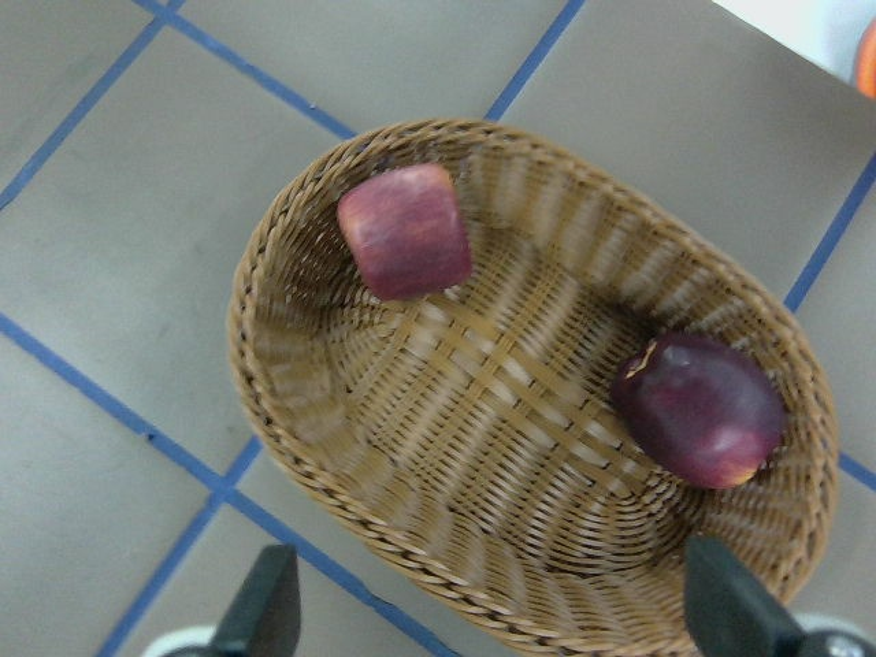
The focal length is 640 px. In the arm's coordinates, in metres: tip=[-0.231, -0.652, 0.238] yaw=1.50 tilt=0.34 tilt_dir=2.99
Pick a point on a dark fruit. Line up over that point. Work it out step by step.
Dark fruit: pixel (698, 404)
Where the gripper would land: (453, 512)
Offset right in the picture ≈ 0.127 m
Offset up in the picture ≈ 0.055 m
Picture right, in the arm's axes = (cos(yaw), sin(yaw)) = (cos(1.50), sin(1.50)) = (0.071, 0.997)
Picture up, in the arm's axes = (-sin(yaw), cos(yaw)) = (-0.997, 0.071)
Move = offset right × picture right + offset up × picture up = 0.127 × (0.071, 0.997) + 0.055 × (-0.997, 0.071) = (-0.046, 0.131) m
Goal = tip + move = (-0.231, -0.652) + (-0.046, 0.131) = (-0.277, -0.521) m
Distance to move = √((-0.046)² + 0.131²) = 0.139 m
Lined up already (within 0.02 m)? 0.139 ≥ 0.02, so no
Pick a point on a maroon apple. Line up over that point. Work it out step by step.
Maroon apple: pixel (400, 222)
Where the gripper would land: (453, 512)
Offset right in the picture ≈ -0.028 m
Offset up in the picture ≈ 0.152 m
Picture right, in the arm's axes = (cos(yaw), sin(yaw)) = (cos(1.50), sin(1.50)) = (0.071, 0.997)
Picture up, in the arm's axes = (-sin(yaw), cos(yaw)) = (-0.997, 0.071)
Move = offset right × picture right + offset up × picture up = -0.028 × (0.071, 0.997) + 0.152 × (-0.997, 0.071) = (-0.154, -0.017) m
Goal = tip + move = (-0.231, -0.652) + (-0.154, -0.017) = (-0.385, -0.669) m
Distance to move = √((-0.154)² + (-0.017)²) = 0.155 m
Lined up already (within 0.02 m)? 0.155 ≥ 0.02, so no
